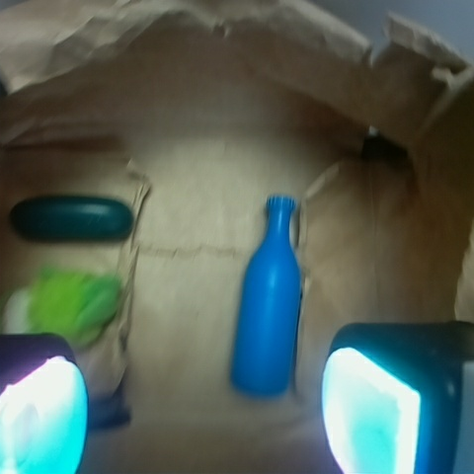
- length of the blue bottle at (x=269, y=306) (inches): 4
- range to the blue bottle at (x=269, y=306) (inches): 7
